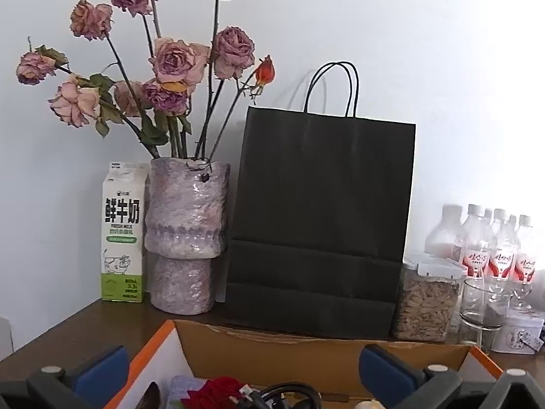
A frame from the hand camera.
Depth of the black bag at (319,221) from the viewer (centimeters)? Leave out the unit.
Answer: 51.5
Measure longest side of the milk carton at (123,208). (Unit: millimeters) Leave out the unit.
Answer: 234
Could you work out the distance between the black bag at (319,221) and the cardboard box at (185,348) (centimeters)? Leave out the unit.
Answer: 27.0
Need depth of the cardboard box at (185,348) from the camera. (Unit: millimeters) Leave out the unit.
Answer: 367
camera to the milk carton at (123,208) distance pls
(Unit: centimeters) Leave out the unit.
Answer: 56.8
